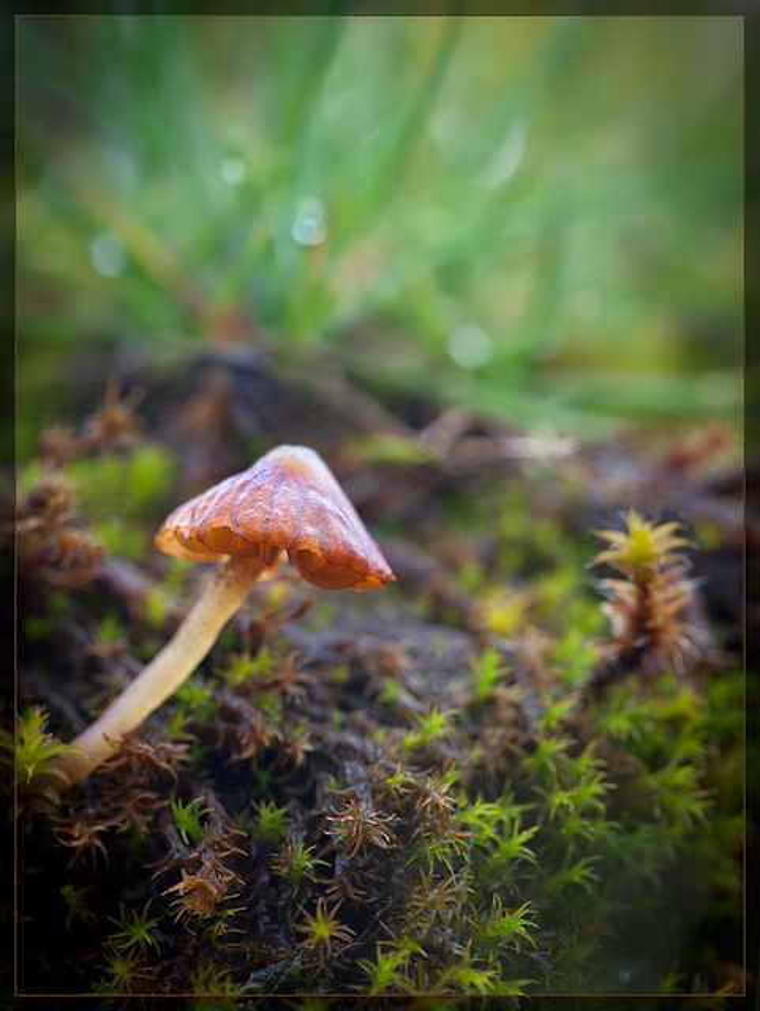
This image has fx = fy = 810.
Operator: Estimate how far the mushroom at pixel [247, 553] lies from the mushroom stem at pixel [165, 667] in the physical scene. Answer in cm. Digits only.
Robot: 1.1
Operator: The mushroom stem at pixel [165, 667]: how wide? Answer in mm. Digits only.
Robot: 3
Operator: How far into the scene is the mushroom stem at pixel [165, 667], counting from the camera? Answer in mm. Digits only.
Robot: 65
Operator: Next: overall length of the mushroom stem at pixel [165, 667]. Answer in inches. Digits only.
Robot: 0.9
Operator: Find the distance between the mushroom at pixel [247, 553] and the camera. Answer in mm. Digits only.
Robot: 63
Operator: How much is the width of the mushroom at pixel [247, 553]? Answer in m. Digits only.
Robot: 0.016
